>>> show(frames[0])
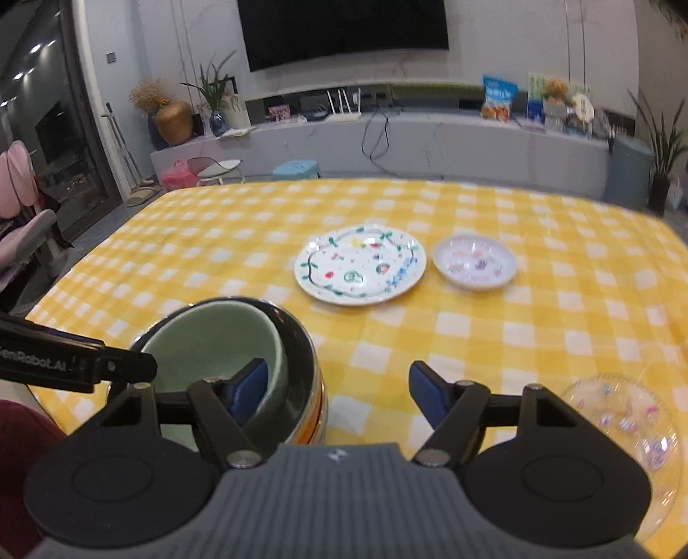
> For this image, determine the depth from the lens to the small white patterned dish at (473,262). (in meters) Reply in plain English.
The small white patterned dish at (473,262) sits about 0.35 meters away.
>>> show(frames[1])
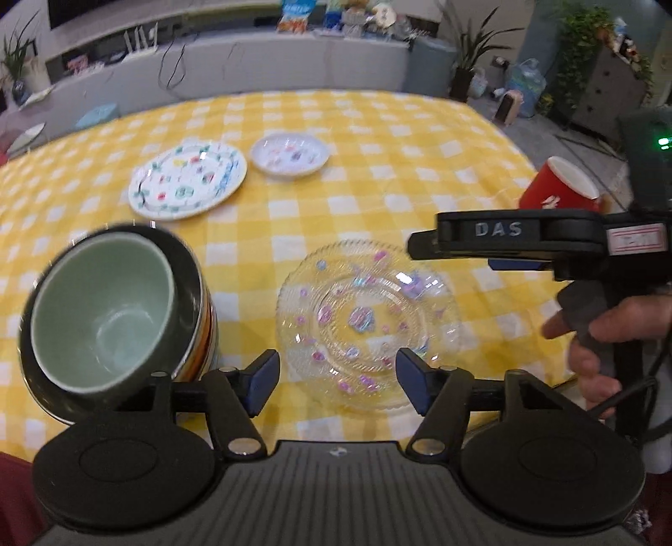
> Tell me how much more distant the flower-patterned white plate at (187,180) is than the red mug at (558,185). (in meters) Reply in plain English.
Looks like 0.07 meters.
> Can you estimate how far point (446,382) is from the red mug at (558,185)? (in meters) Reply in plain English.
Approximately 0.33 meters.
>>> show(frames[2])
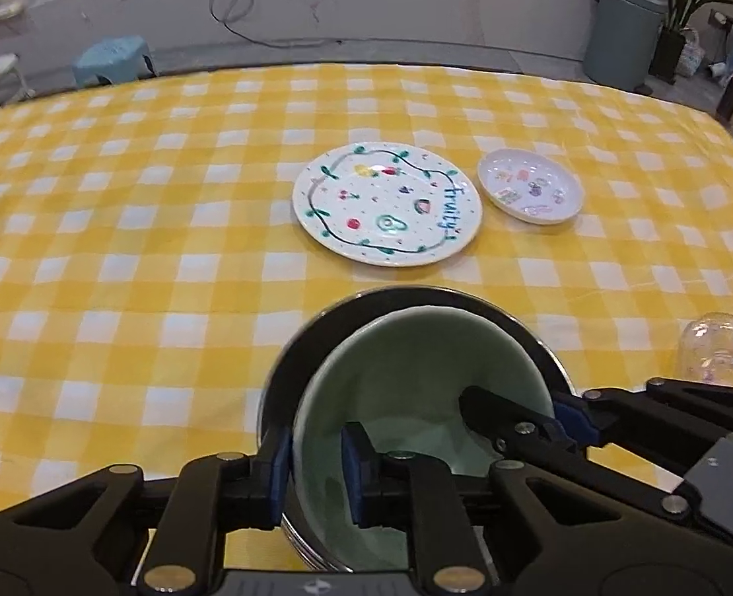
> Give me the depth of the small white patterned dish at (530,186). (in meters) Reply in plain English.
Depth: 0.43 meters.
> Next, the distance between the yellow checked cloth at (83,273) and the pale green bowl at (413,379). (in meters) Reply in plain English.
Straight line: 0.29 meters.
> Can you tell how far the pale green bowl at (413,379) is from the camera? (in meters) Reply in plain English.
It's roughly 0.18 meters from the lens.
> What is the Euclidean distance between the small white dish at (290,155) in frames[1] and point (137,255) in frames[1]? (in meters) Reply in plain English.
Just about 0.28 meters.
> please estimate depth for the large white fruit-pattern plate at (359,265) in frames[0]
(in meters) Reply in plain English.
I'd estimate 0.37 meters.
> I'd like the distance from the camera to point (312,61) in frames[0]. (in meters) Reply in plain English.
Somewhere near 1.62 meters.
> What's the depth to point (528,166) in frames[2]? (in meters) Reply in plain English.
The depth is 0.45 meters.
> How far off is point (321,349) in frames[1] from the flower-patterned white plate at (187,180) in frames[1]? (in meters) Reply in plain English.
About 0.28 meters apart.
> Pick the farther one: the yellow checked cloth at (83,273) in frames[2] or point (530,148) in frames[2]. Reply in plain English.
Point (530,148) in frames[2] is the more distant one.
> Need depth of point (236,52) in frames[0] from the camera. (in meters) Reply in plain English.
Roughly 1.66 meters from the viewpoint.
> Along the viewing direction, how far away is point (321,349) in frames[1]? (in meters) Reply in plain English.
Point (321,349) in frames[1] sits about 0.24 meters away.
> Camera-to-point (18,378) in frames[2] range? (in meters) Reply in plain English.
The depth is 0.28 meters.
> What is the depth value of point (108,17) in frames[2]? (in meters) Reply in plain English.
1.39 meters or so.
